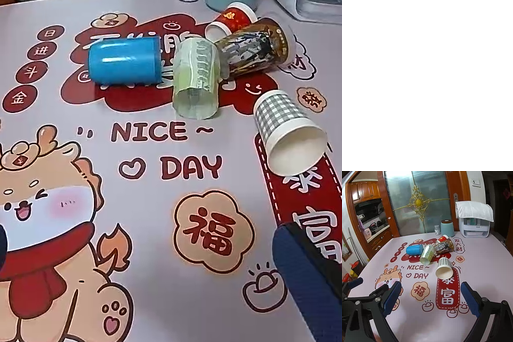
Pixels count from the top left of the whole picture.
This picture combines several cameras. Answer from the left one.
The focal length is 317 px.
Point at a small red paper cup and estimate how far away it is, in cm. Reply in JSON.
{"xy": [230, 20], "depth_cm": 47.8}
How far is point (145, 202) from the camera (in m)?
0.323
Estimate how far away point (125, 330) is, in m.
0.234
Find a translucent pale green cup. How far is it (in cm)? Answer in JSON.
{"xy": [195, 85], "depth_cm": 36.6}
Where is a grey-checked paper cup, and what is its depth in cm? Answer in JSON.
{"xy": [288, 130], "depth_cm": 29.3}
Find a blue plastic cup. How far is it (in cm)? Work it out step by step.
Position in the image: (121, 63)
Edge pixels: (88, 63), (161, 60)
Span in pixels = sqrt((161 - 88)^2 + (63 - 60)^2) = 73 px
Physical span ≈ 10.1 cm
Distance from the camera = focal length * physical span / span in pixels = 317 * 10.1 / 73 = 43.9 cm
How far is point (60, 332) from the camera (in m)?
0.232
